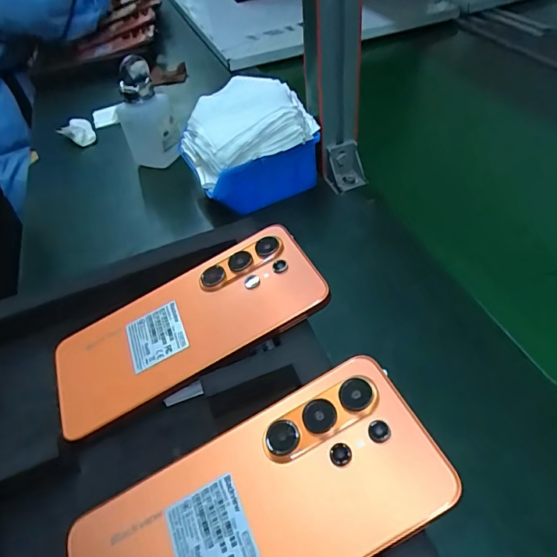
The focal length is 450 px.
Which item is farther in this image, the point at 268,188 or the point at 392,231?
the point at 268,188

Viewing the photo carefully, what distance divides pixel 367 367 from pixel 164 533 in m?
0.120

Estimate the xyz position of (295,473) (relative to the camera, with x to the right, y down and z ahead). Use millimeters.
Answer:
(7, 87, 200)

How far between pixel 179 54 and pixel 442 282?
2.675ft

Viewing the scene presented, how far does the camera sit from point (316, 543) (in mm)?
180

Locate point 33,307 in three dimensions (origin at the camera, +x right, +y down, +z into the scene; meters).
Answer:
(-0.168, 0.020, 0.308)

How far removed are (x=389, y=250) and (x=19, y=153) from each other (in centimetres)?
94.7

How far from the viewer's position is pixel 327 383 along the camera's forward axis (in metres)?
0.221

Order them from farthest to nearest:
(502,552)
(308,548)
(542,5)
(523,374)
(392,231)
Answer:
(542,5) > (392,231) > (523,374) > (502,552) > (308,548)

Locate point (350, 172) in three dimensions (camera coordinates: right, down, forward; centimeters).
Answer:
(8.5, -12.5, 52.7)

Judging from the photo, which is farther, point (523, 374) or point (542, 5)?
point (542, 5)

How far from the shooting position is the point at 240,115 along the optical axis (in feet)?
1.494

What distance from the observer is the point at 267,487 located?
0.658 ft

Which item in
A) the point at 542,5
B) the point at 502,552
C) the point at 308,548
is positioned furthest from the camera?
the point at 542,5

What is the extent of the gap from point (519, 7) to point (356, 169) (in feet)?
2.648

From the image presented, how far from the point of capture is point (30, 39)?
3.305 feet

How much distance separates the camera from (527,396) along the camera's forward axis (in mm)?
328

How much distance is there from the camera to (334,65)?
43.7cm

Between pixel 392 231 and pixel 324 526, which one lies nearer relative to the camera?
pixel 324 526

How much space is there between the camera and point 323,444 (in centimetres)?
20.4

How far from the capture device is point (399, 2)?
0.946 metres

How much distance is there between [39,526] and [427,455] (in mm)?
192

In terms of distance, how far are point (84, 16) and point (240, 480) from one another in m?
1.020
